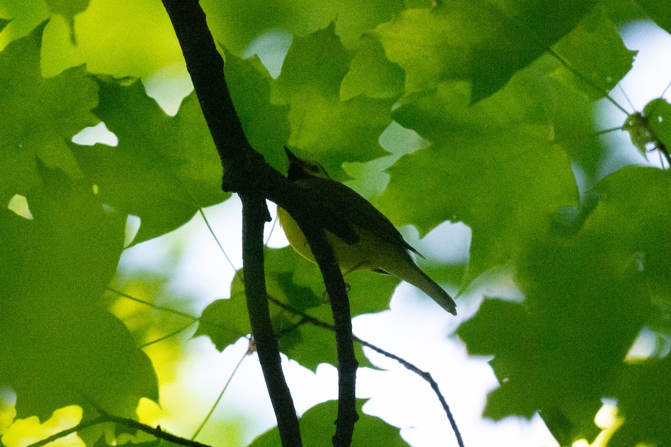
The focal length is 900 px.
Operator: What distance separates the bird at [367, 229] from the camera, in mm?
Robot: 453
Operator: Please tell me the depth of the point at [275, 274] as seen from the camera. In mm, please.
Robot: 407
Operator: Which sits further from the lens, the point at [260, 190] or the point at [68, 27]?
Robot: point at [68, 27]
Operator: How far would I have to move to get from the point at [260, 190] to the point at [604, 286] in a straight line, in mm?
Robot: 152
Operator: please estimate depth for the point at [604, 286]
In mm, please.
Robot: 382
